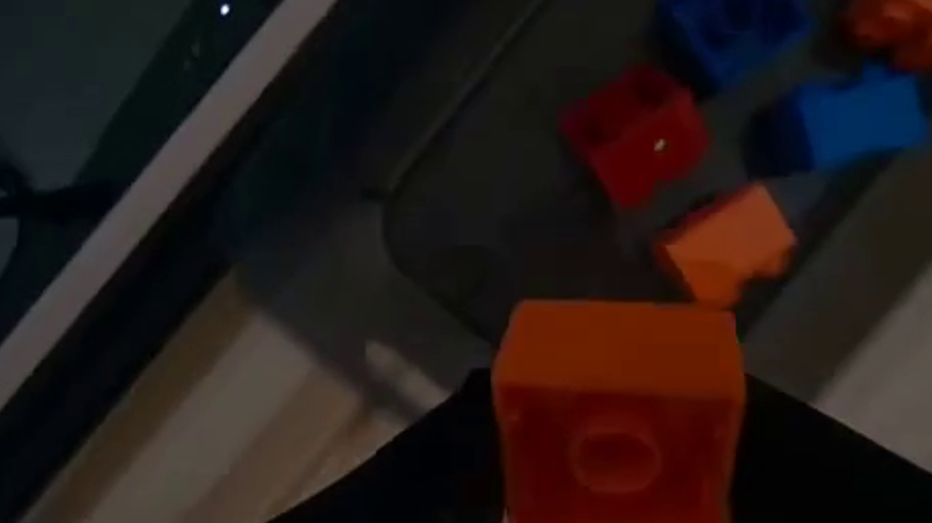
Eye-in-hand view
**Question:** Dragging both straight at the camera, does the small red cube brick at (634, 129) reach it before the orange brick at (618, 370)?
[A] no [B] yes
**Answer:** A

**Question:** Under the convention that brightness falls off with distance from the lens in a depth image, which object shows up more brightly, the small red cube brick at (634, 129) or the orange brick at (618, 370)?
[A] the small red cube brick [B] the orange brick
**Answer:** B

